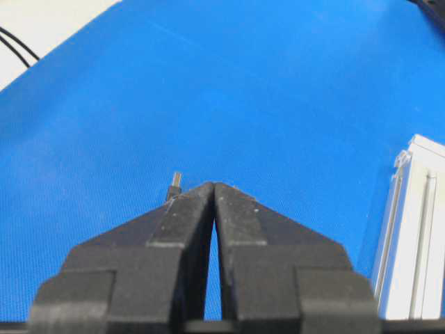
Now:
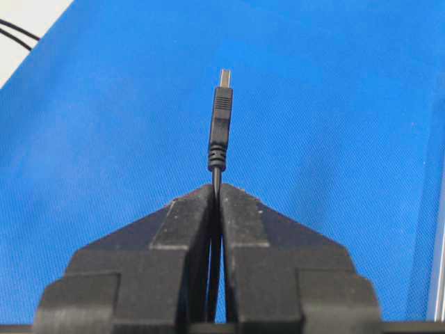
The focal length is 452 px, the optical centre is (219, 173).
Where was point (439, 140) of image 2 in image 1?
[382, 198]
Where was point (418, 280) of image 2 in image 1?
hidden
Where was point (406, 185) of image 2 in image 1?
[351, 231]
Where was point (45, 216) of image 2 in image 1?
[20, 211]
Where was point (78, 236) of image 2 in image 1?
[49, 233]
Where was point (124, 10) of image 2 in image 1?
[121, 50]
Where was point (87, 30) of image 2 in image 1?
[85, 61]
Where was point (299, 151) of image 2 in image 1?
[261, 189]
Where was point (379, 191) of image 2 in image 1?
[328, 232]
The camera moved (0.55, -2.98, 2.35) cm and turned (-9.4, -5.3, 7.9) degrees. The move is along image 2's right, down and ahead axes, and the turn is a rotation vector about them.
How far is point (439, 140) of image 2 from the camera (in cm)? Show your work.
Match in image 1: (382, 198)
Lens distortion: small
Without the rotation = (382, 198) rotated by (9.4, 5.3, -7.9) degrees = (429, 97)
Parallax in y = 97 - 140 = -43 px
Pixels from centre = 97 - 173 = -76 px
Depth = (focal length * move down - pixels from centre * move ahead) / parallax = (452 * (-2.98) - (-76) * 2.35) / (-43) = (-1346.96 - (-178.6)) / (-43) = -1168.36 / (-43) = 27.2 cm
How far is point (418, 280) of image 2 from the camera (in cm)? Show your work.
Match in image 1: hidden, so can't triangulate
Depth: about 22.2 cm
